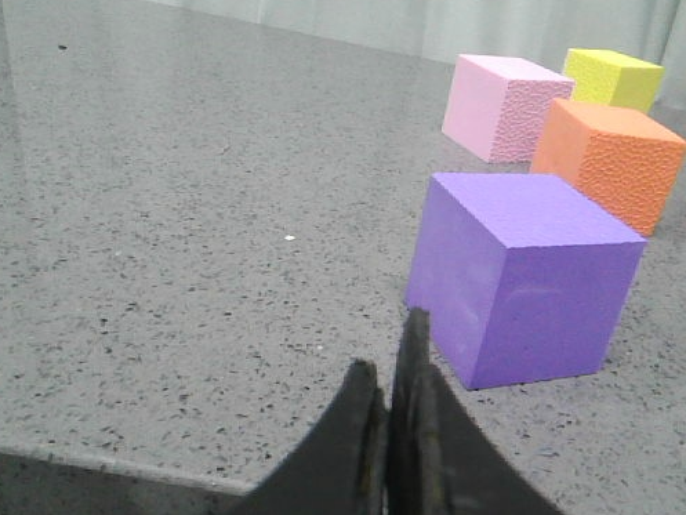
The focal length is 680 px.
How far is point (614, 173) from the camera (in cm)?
37.8
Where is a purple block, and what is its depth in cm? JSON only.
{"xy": [525, 268], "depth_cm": 22.4}
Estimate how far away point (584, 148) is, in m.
0.370
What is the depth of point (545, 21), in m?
0.735
